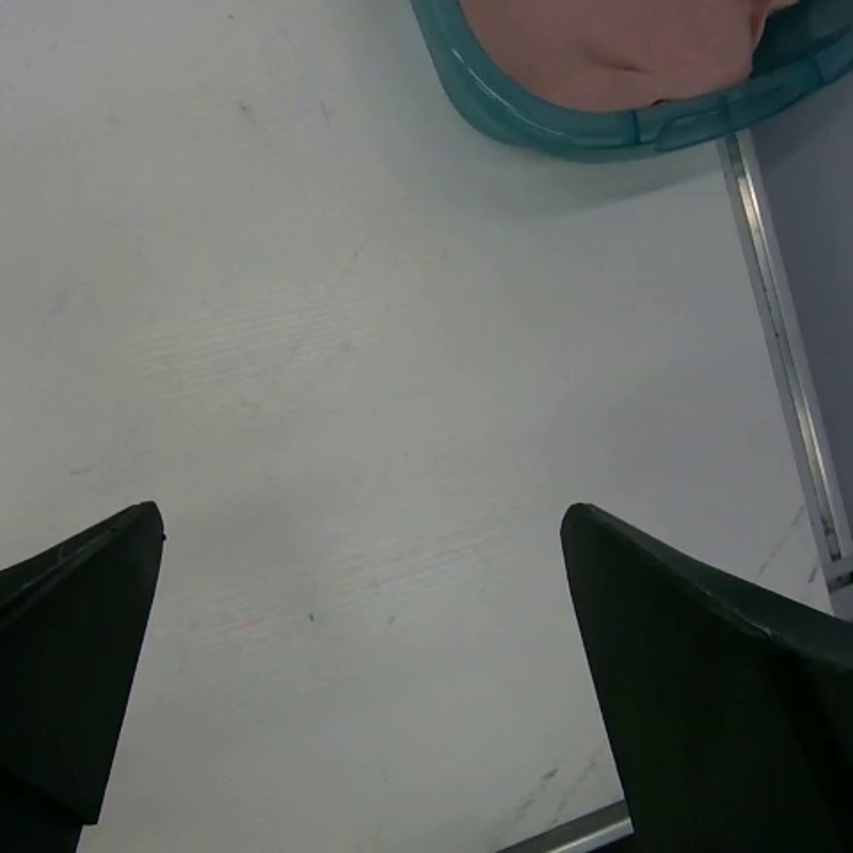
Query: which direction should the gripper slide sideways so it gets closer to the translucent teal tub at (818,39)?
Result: Right
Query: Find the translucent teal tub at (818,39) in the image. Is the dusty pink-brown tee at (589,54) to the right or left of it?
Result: Left
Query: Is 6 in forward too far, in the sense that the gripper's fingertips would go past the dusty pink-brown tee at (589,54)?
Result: No
